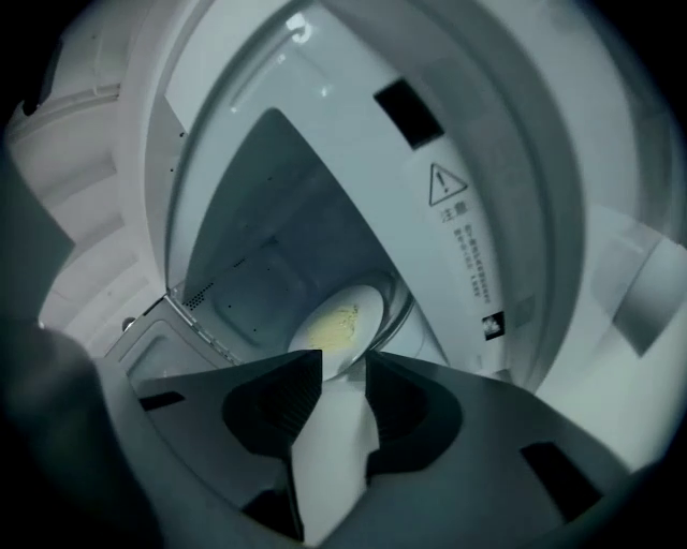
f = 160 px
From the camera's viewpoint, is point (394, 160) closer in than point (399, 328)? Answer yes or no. yes
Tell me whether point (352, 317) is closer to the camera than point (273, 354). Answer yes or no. yes
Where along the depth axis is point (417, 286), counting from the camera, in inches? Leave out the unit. 2.9
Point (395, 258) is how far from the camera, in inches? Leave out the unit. 2.7
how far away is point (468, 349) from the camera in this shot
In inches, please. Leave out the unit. 3.4
